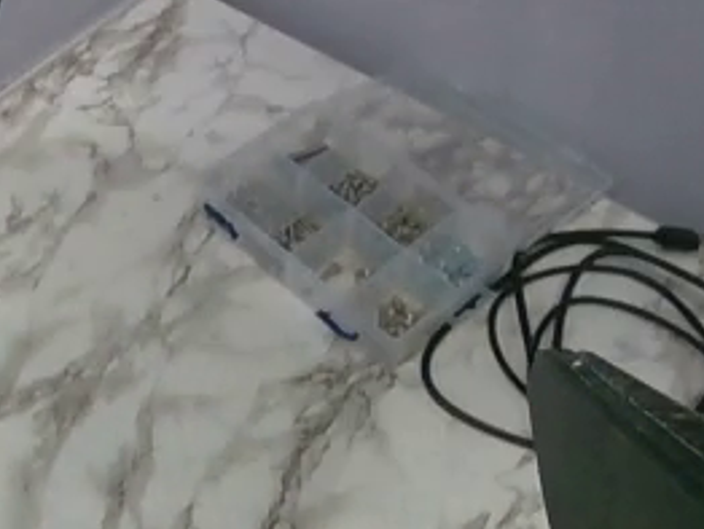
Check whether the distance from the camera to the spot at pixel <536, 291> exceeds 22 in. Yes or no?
yes

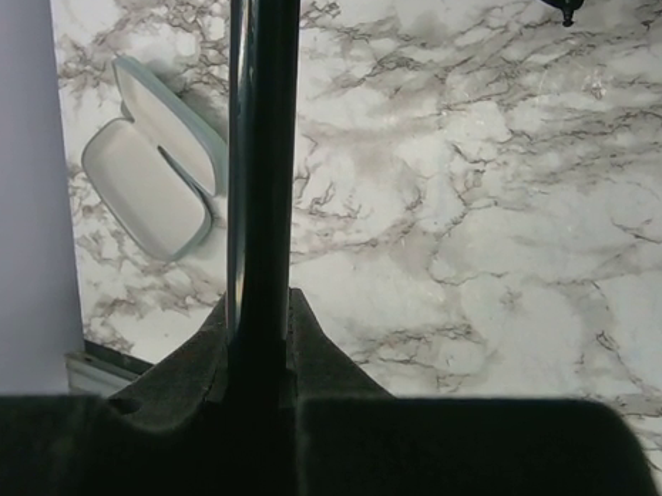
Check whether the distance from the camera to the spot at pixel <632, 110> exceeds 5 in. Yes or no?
yes

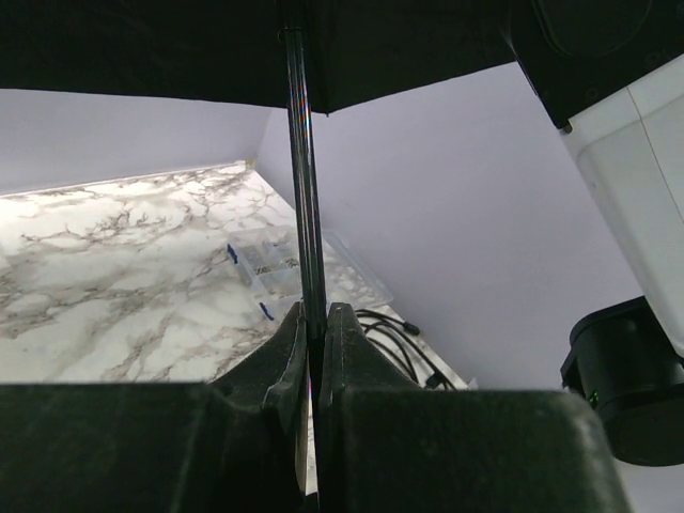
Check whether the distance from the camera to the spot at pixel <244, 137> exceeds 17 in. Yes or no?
yes

